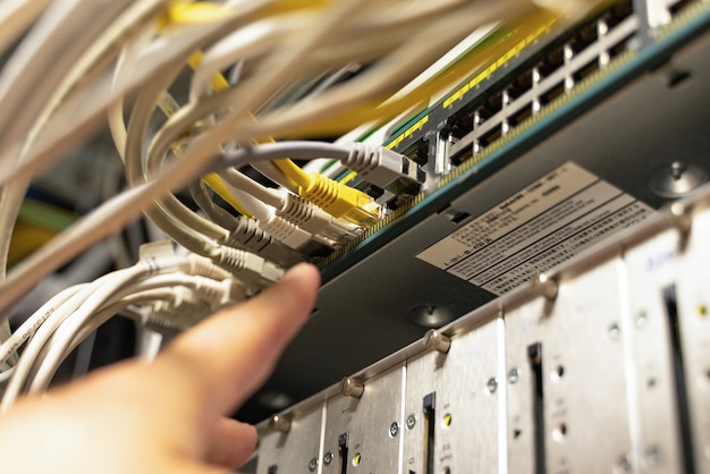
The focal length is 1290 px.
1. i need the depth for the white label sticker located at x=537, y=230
52.7 centimetres
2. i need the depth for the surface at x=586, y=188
50.8 centimetres
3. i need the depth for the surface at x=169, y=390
40.3 centimetres
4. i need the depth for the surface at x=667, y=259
43.5 centimetres
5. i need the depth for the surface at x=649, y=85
46.6 centimetres
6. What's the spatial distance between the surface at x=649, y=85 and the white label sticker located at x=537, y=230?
8.7 centimetres
